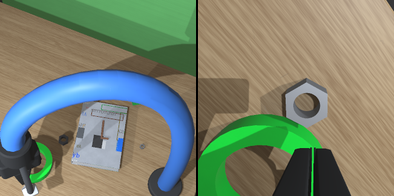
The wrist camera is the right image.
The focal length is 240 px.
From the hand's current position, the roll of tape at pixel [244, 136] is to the left.
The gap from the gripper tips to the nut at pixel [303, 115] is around 10 centimeters.
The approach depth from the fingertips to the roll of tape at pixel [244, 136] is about 8 centimeters.
